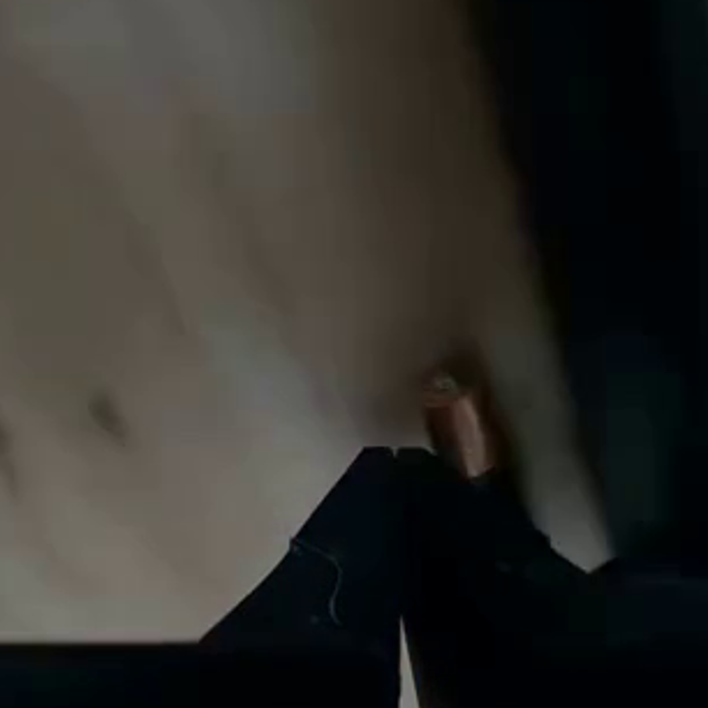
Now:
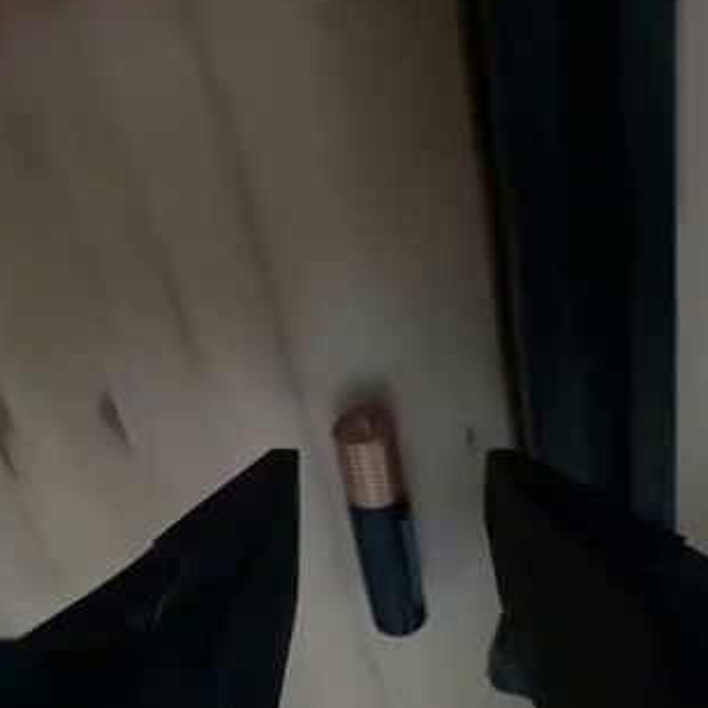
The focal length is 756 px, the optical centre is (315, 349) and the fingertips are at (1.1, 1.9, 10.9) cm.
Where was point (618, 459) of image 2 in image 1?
[697, 425]
